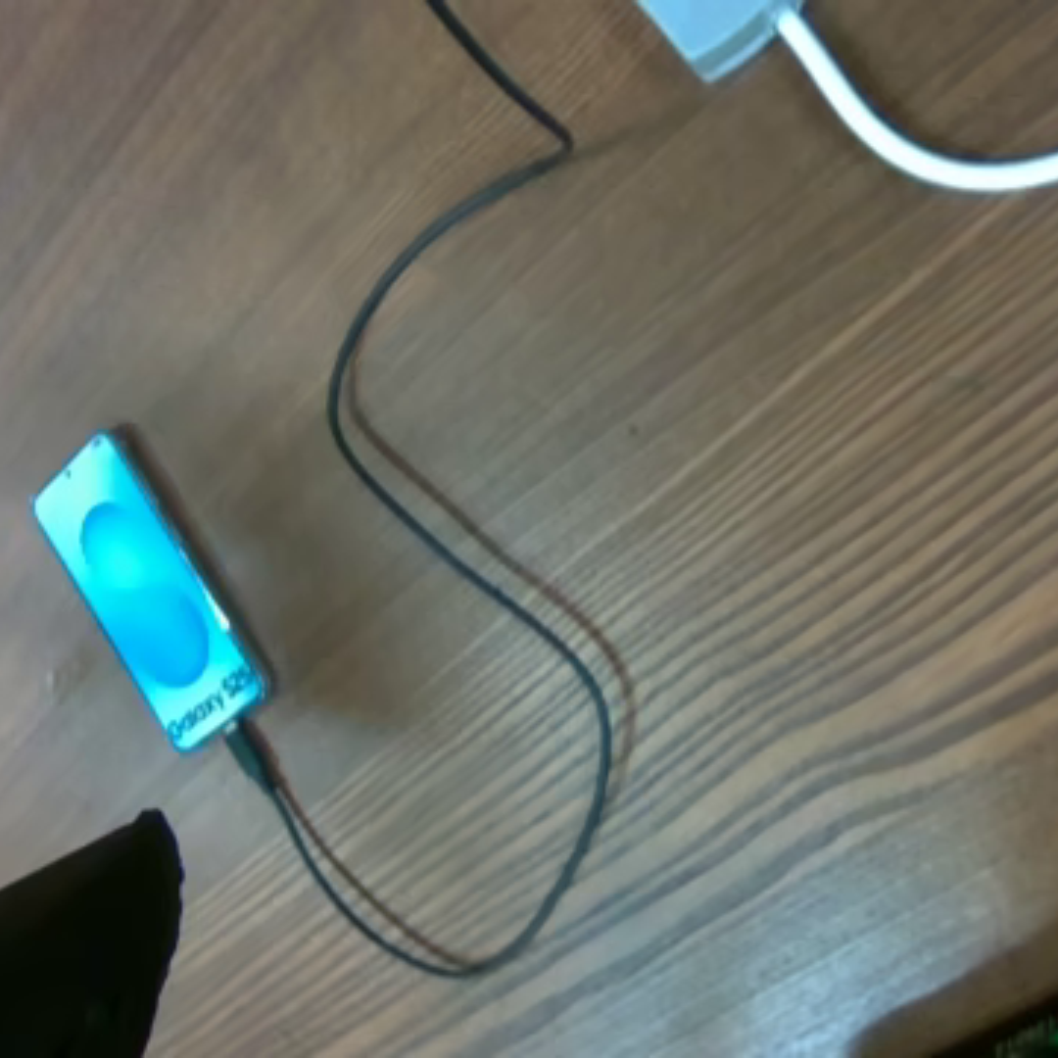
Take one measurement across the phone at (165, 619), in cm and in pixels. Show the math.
Real size ≈ 14.4 cm
Endpoints: (69, 462), (229, 722)
Size in pixels = √((229 − 69)² + (722 − 462)²) = 305 px
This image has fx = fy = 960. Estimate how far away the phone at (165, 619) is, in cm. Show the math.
Depth = focal length × real size / size in pixels = 960 × 14.4 / 305 = 45.3 cm
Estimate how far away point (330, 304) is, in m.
0.39
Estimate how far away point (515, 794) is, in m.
0.40
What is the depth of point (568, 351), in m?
0.36
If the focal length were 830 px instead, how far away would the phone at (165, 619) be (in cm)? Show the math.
Depth = focal length × real size / size in pixels = 830 × 14.4 / 305 = 39.2 cm
